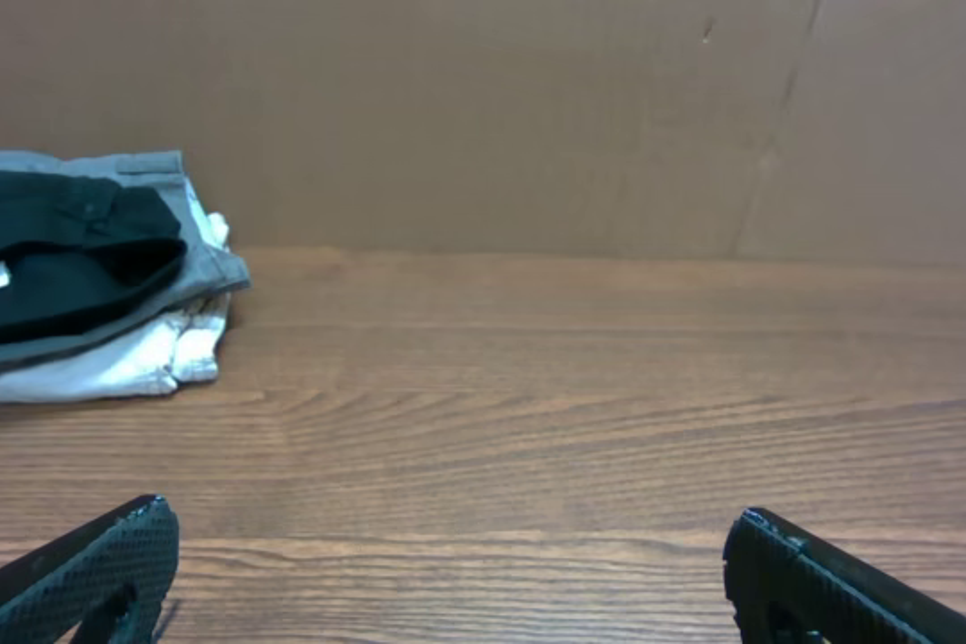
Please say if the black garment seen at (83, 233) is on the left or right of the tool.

The answer is left.

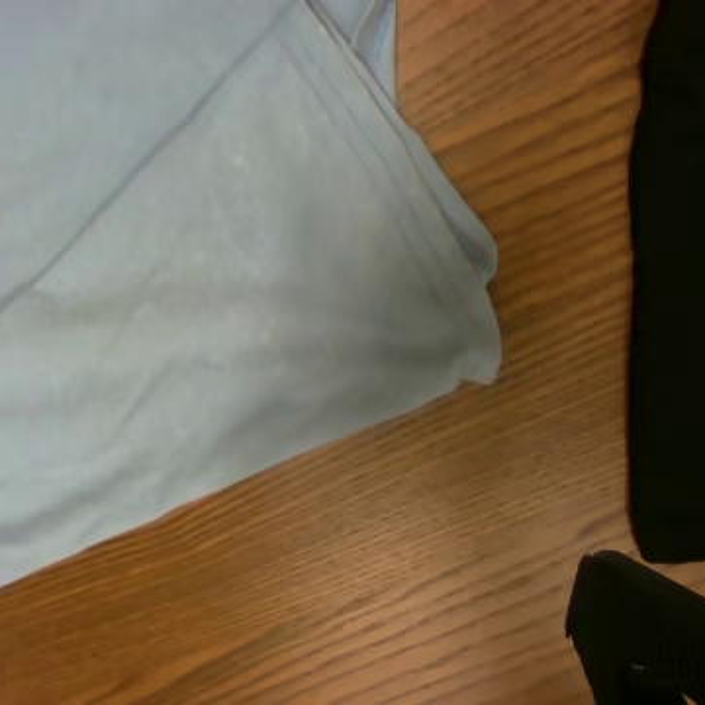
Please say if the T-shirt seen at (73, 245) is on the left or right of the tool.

The answer is left.

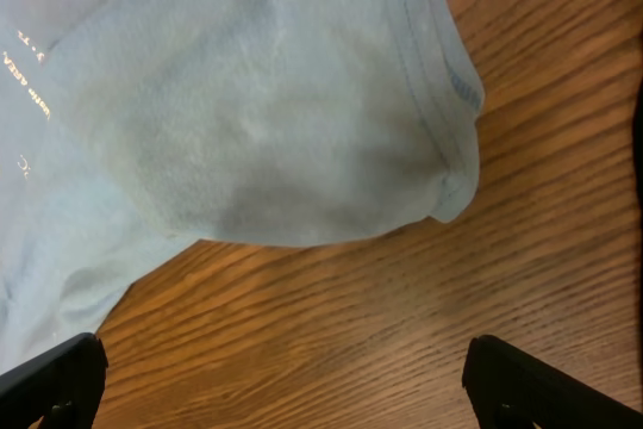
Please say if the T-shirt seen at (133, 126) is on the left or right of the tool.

The answer is left.

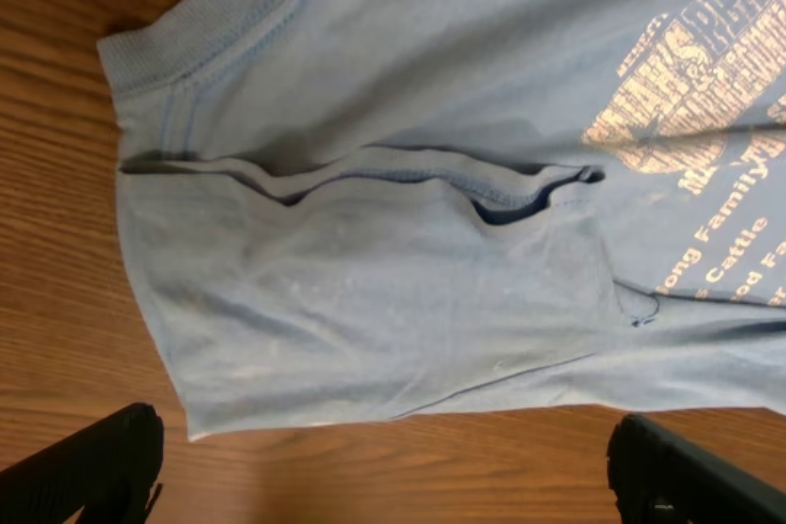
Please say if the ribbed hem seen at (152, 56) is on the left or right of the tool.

The answer is left.

